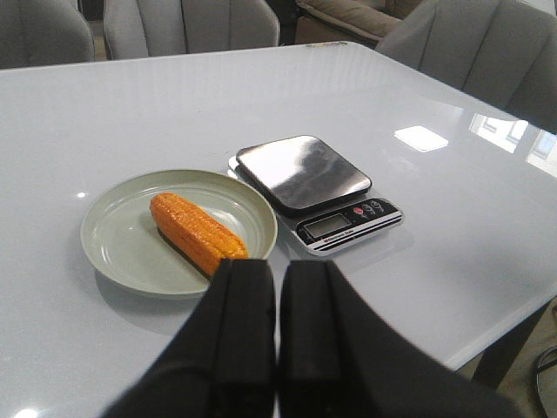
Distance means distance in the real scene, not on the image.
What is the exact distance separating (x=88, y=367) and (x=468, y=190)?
0.53 metres

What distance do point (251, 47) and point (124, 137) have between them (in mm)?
709

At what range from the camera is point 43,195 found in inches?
19.77

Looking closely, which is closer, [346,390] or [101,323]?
[346,390]

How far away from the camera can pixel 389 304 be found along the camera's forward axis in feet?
1.42

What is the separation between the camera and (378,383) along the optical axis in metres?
0.06

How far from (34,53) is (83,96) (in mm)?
387

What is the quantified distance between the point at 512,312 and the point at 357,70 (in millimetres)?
679

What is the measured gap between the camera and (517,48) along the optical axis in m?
1.05

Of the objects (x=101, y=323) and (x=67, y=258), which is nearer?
(x=101, y=323)

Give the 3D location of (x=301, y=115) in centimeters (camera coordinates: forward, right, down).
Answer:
(76.1, 4.0, -13.2)

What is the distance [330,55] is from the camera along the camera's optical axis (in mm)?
1053

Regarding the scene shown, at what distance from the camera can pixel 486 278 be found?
480 millimetres

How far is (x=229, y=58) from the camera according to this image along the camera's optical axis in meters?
0.95

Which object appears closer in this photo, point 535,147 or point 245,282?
point 245,282

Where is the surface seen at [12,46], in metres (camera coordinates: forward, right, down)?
(0.972, -0.603, -0.323)

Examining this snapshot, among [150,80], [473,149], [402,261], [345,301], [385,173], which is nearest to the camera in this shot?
[345,301]

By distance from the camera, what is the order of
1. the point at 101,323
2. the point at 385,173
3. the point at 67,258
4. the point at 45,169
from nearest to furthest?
the point at 101,323 → the point at 67,258 → the point at 45,169 → the point at 385,173

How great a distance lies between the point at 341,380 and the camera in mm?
75

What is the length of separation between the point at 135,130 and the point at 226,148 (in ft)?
0.47

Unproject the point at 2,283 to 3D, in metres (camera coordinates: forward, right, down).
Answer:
(0.393, -0.253, 0.086)

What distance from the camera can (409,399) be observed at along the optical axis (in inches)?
2.40

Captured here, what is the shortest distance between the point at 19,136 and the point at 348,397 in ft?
2.15
